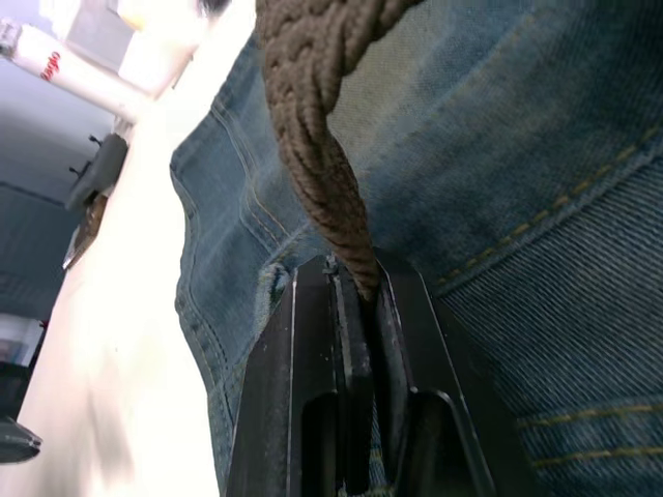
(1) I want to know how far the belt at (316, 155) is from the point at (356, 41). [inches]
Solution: 0.7
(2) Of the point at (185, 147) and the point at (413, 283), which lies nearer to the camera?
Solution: point at (413, 283)
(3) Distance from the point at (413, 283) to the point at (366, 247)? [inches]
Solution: 0.4
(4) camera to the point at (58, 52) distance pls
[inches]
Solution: 24.3
